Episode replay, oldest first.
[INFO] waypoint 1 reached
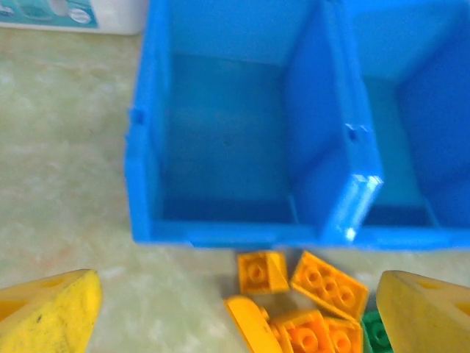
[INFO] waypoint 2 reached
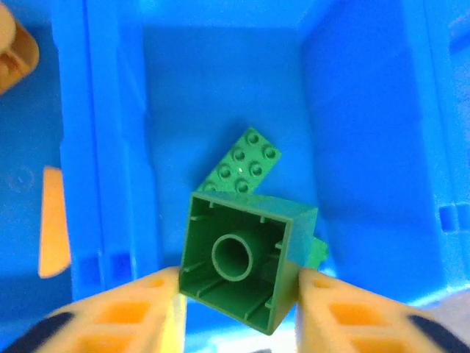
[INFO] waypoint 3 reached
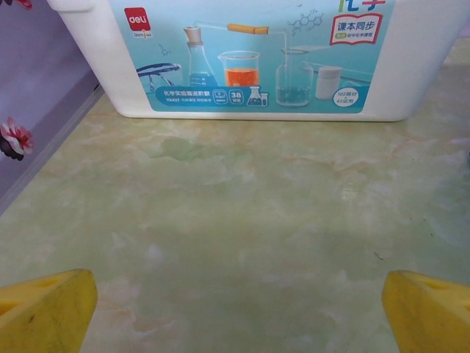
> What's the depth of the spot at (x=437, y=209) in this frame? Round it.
approx. 0.19 metres
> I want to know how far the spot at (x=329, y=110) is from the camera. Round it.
approx. 0.24 metres
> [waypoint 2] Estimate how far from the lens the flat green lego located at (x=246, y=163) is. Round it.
approx. 0.21 metres
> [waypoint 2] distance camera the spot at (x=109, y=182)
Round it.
approx. 0.10 metres
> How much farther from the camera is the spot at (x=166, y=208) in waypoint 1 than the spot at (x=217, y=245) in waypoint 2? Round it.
0.18 metres
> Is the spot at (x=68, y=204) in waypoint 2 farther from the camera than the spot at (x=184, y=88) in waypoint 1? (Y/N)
N
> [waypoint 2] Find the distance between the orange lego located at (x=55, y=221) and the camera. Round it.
approx. 0.17 metres
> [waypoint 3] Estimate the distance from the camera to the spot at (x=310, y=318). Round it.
approx. 0.15 metres
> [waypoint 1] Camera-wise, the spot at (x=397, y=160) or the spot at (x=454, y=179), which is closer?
the spot at (x=454, y=179)
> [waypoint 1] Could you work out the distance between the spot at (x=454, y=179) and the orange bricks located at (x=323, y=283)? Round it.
approx. 0.17 metres
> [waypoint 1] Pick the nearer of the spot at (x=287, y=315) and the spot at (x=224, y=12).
the spot at (x=287, y=315)
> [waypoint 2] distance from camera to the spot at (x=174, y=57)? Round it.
approx. 0.22 metres
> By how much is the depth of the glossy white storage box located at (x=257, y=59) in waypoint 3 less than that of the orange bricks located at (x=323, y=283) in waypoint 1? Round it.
0.04 metres
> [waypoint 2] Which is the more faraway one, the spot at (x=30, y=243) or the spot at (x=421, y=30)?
the spot at (x=30, y=243)
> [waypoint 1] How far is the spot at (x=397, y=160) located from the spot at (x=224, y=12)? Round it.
approx. 0.25 metres
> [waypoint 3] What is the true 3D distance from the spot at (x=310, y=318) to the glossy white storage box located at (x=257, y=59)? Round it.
approx. 0.17 metres
